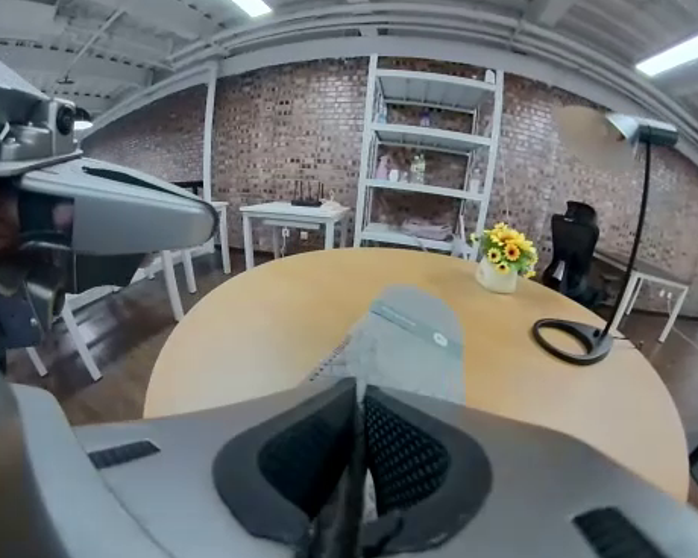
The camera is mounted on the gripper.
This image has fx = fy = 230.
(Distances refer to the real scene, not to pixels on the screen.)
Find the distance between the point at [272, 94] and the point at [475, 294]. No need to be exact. 296 centimeters.
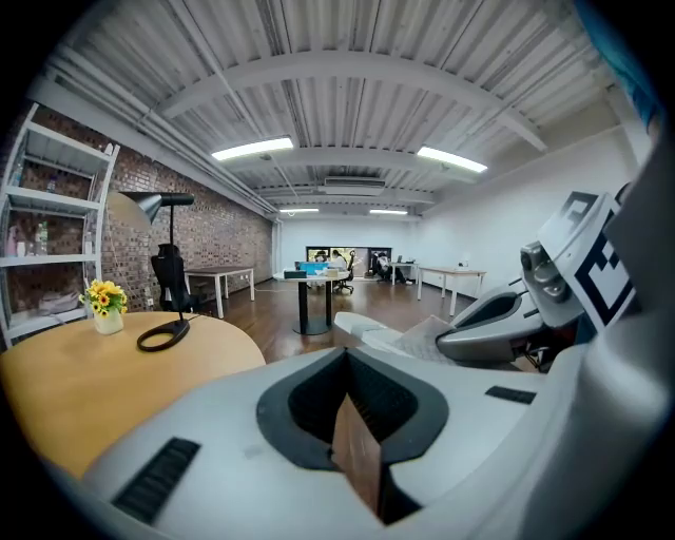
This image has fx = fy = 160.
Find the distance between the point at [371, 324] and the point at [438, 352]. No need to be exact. 10 centimeters.
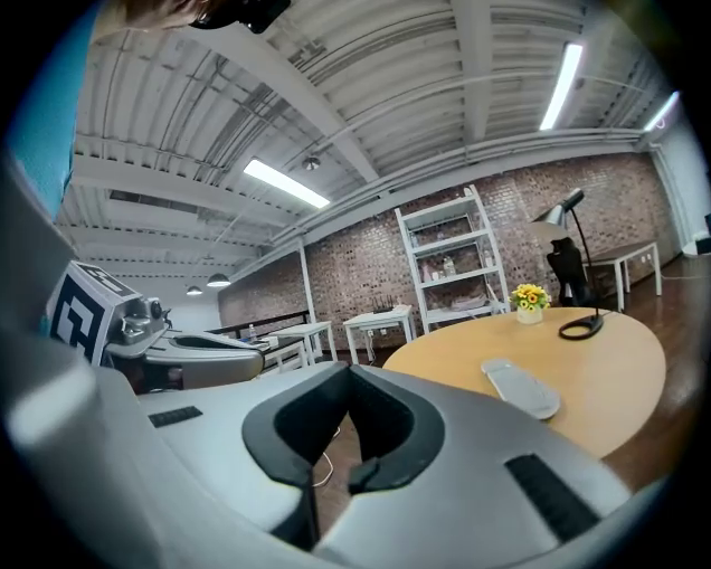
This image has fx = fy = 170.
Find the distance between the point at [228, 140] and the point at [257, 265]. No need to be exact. 363 centimeters.
